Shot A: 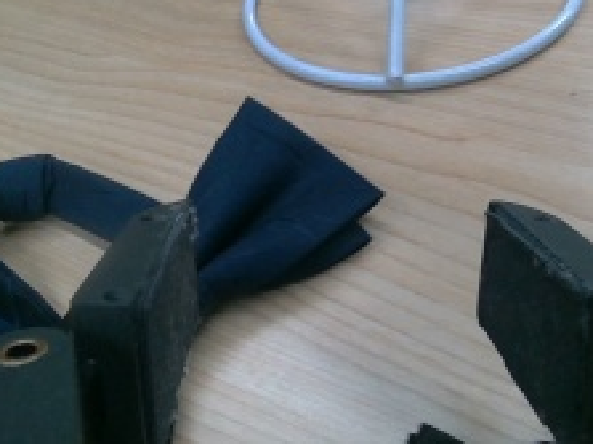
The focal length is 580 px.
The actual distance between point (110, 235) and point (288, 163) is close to 60 millimetres.
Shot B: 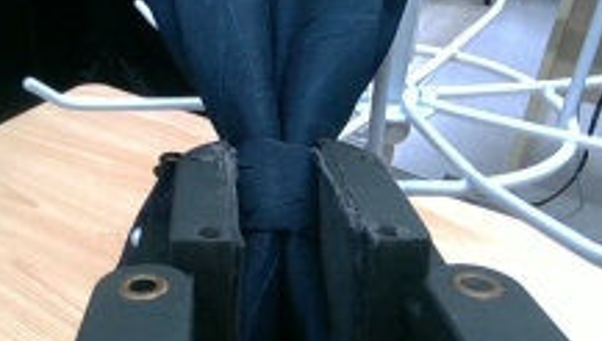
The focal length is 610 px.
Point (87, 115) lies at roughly 569 millimetres from the camera.
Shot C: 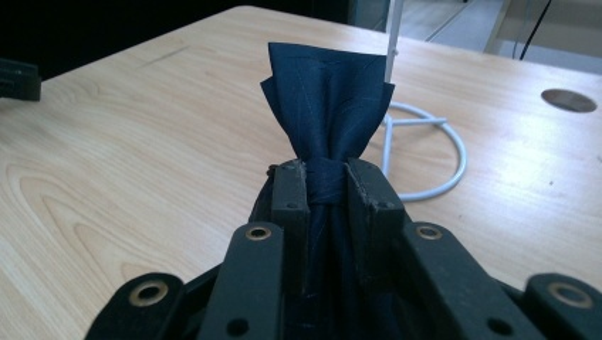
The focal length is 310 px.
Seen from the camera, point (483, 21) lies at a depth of 2303 millimetres.
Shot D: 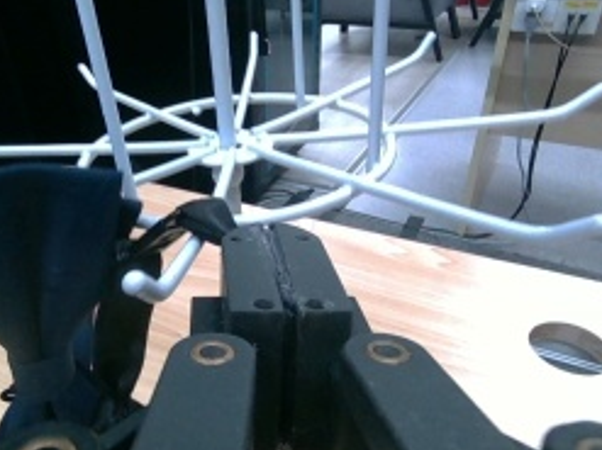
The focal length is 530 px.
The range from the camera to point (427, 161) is 2044 millimetres.
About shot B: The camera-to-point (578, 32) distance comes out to 1374 millimetres.
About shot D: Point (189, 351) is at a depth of 70 millimetres.
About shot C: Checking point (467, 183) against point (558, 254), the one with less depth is point (558, 254).
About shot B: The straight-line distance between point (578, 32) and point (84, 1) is 1131 millimetres.
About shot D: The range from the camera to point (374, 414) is 63 millimetres.
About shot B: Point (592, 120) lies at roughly 1395 millimetres from the camera.
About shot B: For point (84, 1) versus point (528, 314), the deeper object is point (84, 1).
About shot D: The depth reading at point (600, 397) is 343 millimetres.
